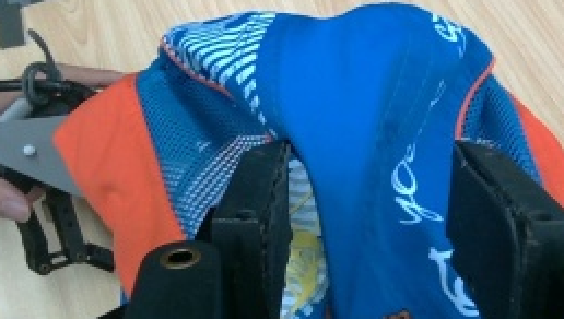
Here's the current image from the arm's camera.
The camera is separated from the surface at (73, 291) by 37 cm.
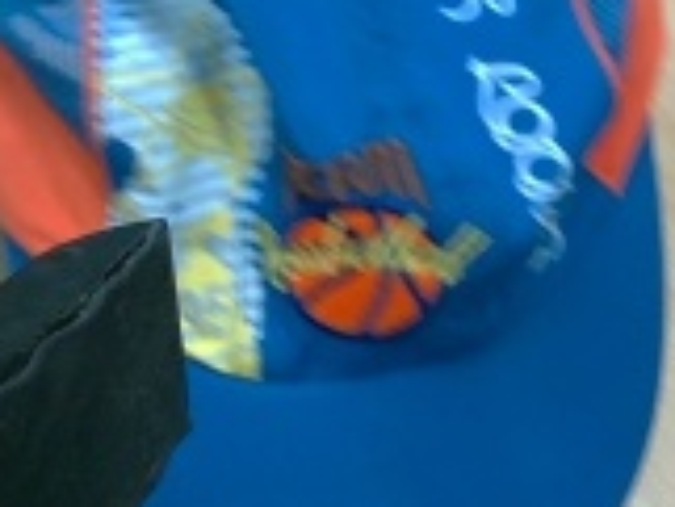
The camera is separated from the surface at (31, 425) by 7 cm.
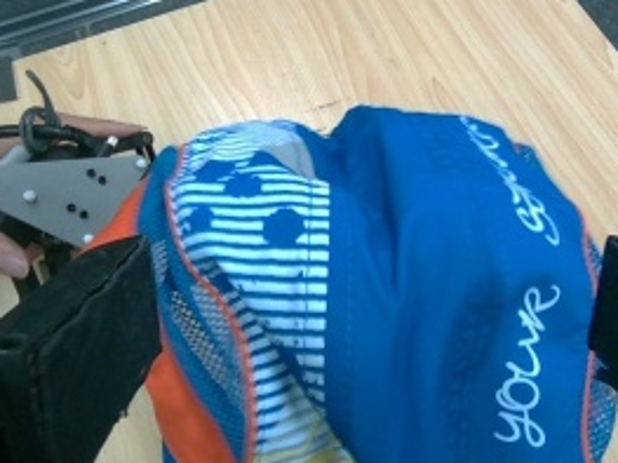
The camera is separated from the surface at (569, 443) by 14 cm.
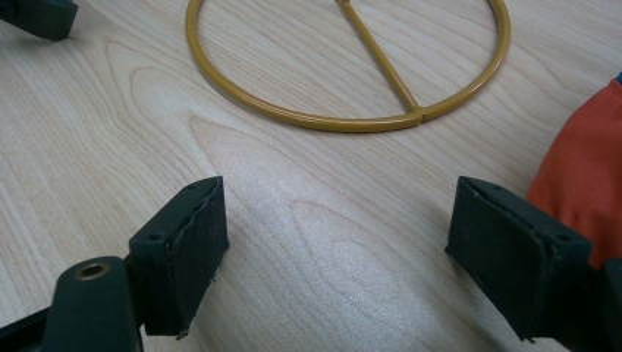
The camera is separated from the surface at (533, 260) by 6 cm.
